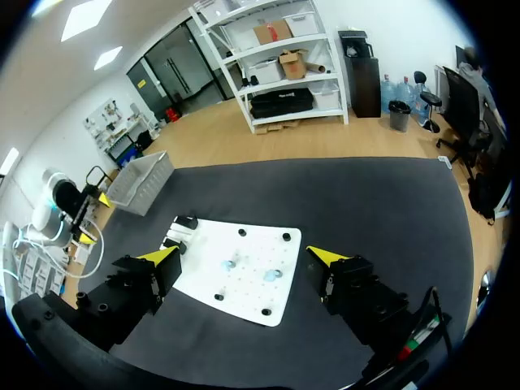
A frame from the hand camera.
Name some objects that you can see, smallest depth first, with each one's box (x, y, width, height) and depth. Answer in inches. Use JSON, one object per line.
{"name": "white perforated board", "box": [165, 219, 136, 108], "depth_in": 9.9}
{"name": "white plastic basket", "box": [107, 152, 67, 64], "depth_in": 25.2}
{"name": "black cabinet", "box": [344, 56, 37, 62], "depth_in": 45.1}
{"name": "cardboard box", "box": [280, 50, 26, 30], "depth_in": 47.5}
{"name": "white metal shelf", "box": [238, 72, 99, 24], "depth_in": 51.6}
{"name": "white storage box", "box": [249, 57, 35, 27], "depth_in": 54.6}
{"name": "white storage box", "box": [309, 81, 31, 29], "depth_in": 57.0}
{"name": "white metal shelf", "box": [252, 108, 92, 18], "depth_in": 65.0}
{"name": "black bag", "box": [250, 88, 64, 31], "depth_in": 70.2}
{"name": "black bag", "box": [136, 131, 17, 21], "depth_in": 143.6}

